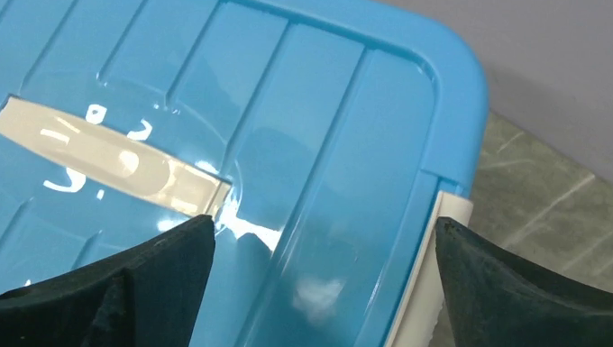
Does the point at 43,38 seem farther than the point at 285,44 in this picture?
Yes

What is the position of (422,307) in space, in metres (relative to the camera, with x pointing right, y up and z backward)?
(0.045, -0.052, -0.147)

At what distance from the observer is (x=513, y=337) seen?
0.262 ft

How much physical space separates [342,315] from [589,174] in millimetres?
287

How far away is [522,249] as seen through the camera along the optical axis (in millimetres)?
311

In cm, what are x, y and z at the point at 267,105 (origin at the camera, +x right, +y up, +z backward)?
(-1.8, 3.2, -18.8)

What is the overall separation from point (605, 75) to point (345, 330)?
9.27 inches

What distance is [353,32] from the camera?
186 millimetres

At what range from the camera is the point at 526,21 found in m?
0.249

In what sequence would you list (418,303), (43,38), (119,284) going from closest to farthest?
(119,284) < (418,303) < (43,38)

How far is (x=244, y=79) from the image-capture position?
195mm

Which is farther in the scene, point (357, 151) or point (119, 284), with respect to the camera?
point (357, 151)

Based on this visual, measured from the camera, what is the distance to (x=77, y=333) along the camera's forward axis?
0.076 metres

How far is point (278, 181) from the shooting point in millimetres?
177

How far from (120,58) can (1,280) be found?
0.392 ft

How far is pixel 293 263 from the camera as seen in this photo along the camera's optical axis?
16.5cm

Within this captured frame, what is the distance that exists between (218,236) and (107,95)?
0.097 meters

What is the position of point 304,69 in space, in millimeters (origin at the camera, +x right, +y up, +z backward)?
(-1, 50, -190)

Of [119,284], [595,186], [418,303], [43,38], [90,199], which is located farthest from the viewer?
[595,186]

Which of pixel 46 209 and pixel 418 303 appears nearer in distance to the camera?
pixel 418 303

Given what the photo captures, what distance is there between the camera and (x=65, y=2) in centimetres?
22.9

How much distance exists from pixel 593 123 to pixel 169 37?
0.984 feet

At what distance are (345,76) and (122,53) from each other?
119 mm
